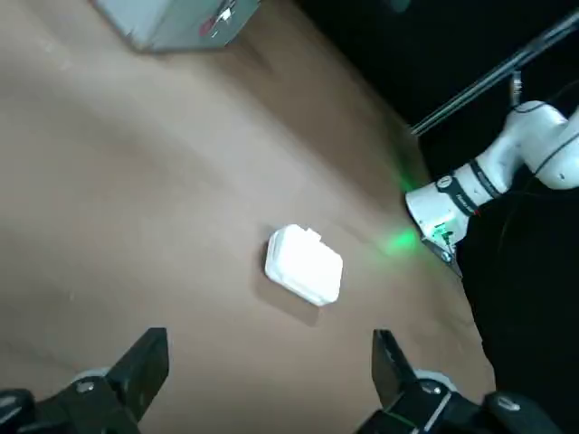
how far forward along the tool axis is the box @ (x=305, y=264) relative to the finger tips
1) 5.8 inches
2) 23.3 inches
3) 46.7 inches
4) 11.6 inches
4)

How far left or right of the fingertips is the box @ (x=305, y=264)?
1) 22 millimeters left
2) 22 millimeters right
2)

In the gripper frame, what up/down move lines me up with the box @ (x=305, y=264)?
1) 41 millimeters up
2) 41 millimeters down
2)

